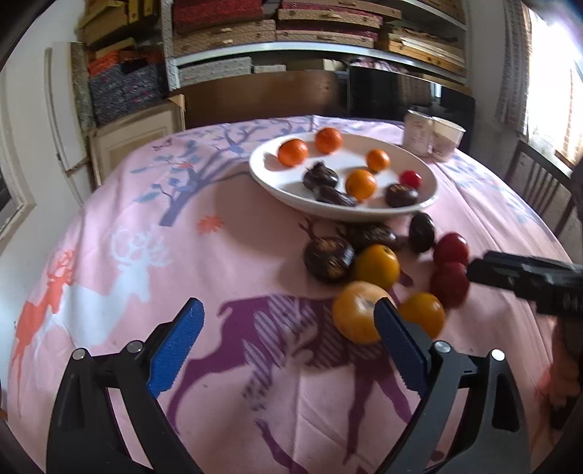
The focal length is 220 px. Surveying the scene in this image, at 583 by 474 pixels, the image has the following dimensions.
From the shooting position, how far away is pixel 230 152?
391 mm

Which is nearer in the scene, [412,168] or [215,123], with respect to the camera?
[412,168]

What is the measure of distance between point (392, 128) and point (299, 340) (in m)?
0.601

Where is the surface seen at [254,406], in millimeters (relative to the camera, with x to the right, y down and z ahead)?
(-21, 102, 109)

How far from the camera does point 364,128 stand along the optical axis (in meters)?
0.501

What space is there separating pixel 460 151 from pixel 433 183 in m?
0.345

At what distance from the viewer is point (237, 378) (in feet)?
0.404

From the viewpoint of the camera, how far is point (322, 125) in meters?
0.498

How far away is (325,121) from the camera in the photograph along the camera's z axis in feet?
1.720

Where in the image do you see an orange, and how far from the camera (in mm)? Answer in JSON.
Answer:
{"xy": [355, 312], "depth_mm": 127}

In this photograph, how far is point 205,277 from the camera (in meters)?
0.185

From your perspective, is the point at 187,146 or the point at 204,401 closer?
the point at 204,401

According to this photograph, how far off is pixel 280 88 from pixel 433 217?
1.059m

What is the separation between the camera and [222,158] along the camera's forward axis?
369mm

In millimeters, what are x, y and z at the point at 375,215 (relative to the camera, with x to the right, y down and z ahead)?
(77, -22, 187)

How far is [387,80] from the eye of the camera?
2.856 ft

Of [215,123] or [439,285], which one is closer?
[439,285]

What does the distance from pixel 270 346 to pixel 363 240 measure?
0.380 ft
